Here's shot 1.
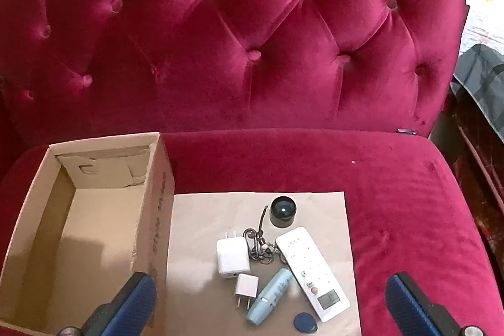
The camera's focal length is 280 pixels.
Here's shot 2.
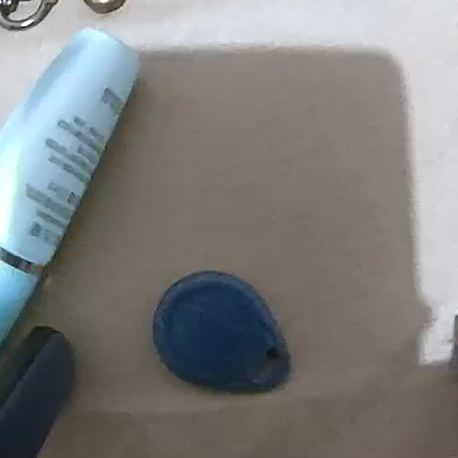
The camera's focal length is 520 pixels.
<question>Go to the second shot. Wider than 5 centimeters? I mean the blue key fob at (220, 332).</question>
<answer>Nope</answer>
